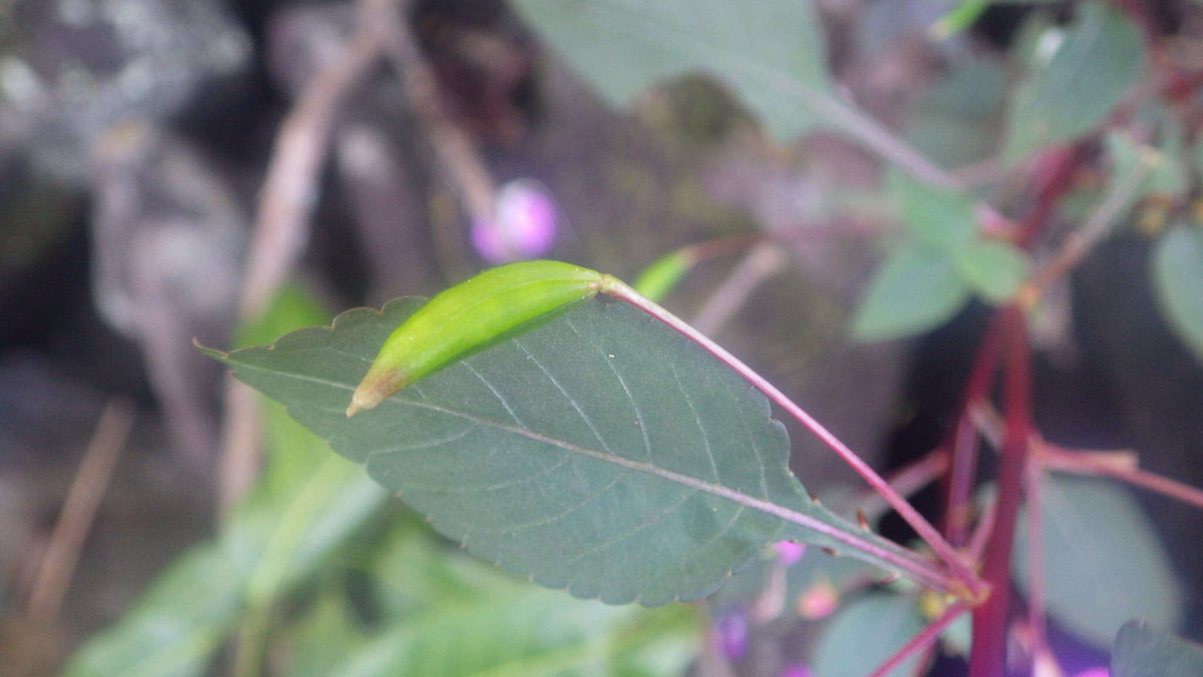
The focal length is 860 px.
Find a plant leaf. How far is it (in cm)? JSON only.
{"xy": [567, 448], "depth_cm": 6.1}
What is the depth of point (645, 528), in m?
0.064
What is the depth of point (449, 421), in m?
0.060
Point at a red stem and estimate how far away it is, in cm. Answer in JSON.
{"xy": [816, 428], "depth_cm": 6.2}
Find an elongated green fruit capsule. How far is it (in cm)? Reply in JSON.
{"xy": [471, 322], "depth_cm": 5.1}
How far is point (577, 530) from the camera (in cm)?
6.3
